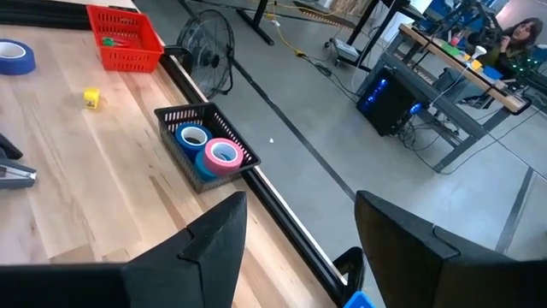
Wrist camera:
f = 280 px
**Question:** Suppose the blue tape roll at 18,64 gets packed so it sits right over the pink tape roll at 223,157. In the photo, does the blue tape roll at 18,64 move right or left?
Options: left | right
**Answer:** right

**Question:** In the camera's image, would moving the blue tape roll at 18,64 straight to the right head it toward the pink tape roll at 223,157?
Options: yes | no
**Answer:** yes

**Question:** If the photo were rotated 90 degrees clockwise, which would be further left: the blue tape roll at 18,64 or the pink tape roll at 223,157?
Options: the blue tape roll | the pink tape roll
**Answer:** the pink tape roll

